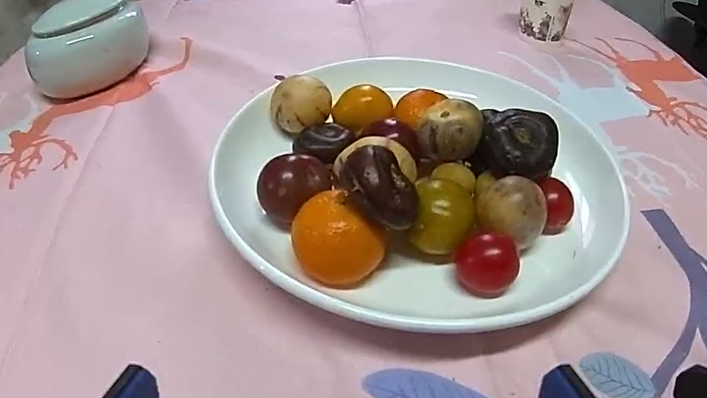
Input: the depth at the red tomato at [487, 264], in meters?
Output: ~0.220 m
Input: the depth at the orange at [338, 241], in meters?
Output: ~0.216 m
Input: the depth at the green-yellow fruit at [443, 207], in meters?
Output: ~0.232 m
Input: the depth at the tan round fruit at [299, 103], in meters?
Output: ~0.305 m
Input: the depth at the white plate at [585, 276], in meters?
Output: ~0.215 m
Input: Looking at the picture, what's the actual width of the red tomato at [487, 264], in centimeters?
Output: ~3.4 cm
